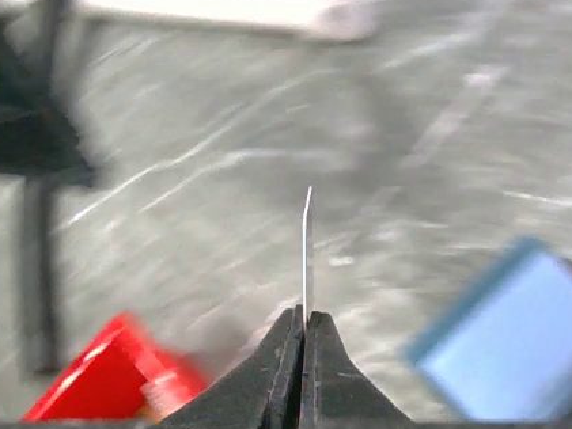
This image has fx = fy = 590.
[request] please estimate depth for point [377, 264]
Measure in cm. Round it. Just the number.
[reply] 39
[request] Is point [178, 154] set back farther from the camera than point [515, 143]?
[reply] yes
[request] How far from point [178, 154] is point [45, 284], in cm? Round it. Just the number.
[reply] 14
[request] What is the depth value of point [553, 395], in cm? Round it. Just the number.
[reply] 31
[request] Find the depth of point [351, 40]. Measure in cm. Round it. Just the number.
[reply] 46
